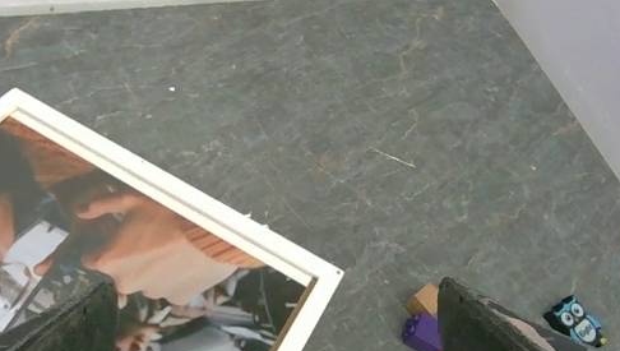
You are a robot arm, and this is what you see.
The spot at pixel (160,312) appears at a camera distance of 555 mm.
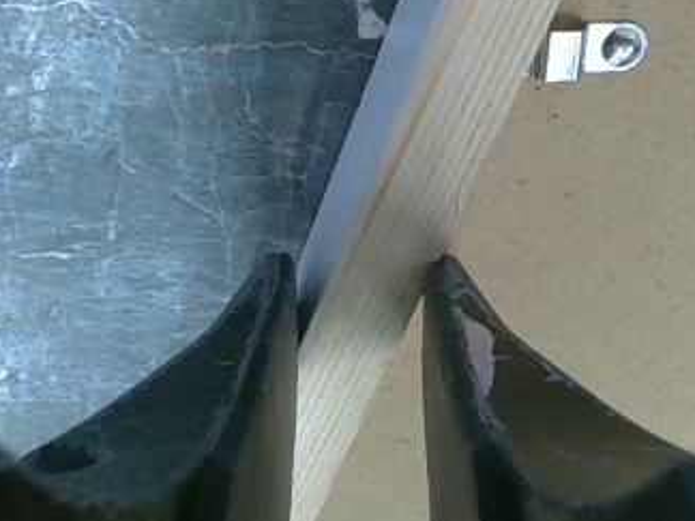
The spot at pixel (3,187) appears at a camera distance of 147 mm.
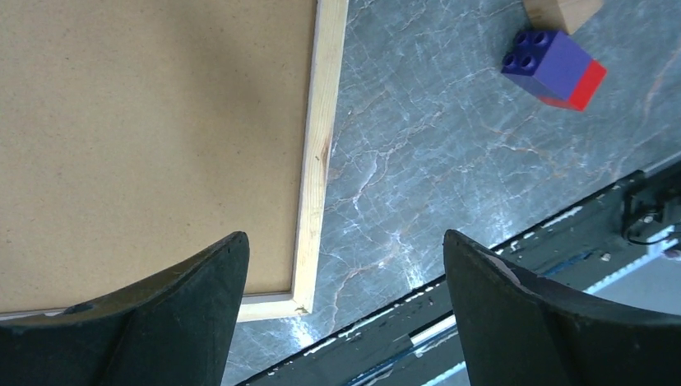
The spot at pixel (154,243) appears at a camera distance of 229 mm.
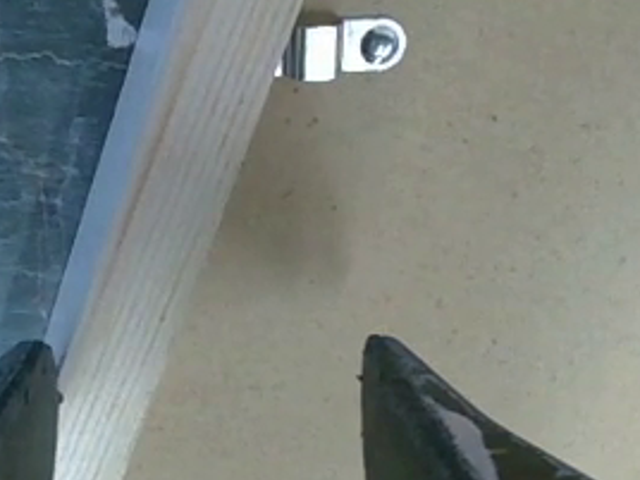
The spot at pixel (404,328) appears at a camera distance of 175 mm.
